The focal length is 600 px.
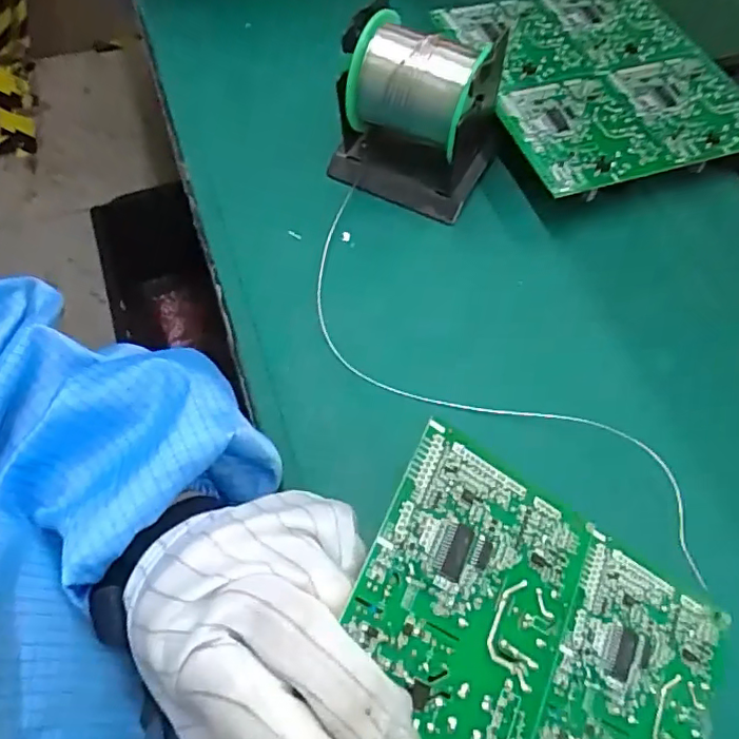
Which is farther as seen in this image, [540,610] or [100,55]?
[100,55]

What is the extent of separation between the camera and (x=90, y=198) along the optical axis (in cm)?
142.8

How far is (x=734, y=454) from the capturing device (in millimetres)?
315

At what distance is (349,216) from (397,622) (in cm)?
25.9

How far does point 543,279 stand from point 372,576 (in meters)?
0.22

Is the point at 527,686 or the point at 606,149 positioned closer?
the point at 527,686

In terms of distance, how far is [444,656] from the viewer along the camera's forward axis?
19.8 cm

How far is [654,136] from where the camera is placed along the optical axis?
1.265 ft

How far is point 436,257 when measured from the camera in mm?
368

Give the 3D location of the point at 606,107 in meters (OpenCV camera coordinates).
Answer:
(0.158, -0.175, 0.400)

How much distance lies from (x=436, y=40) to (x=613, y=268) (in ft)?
0.54

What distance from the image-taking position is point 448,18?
0.43 meters

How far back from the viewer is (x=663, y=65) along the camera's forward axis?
1.407 ft

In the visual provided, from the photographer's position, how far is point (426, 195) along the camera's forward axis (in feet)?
1.26

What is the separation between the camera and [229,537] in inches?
7.73

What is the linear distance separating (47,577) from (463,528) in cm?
15.7

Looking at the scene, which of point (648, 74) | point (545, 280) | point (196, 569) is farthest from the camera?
point (648, 74)

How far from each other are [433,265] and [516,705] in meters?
0.24

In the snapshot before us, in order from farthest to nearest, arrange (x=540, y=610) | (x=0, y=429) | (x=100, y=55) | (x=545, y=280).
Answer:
(x=100, y=55) → (x=545, y=280) → (x=0, y=429) → (x=540, y=610)

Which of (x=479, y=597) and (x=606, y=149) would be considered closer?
(x=479, y=597)

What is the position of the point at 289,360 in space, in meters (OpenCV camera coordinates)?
(-0.045, -0.005, 0.340)

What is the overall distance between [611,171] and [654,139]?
0.142 ft

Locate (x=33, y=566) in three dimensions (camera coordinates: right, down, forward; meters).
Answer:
(-0.125, 0.073, 0.225)
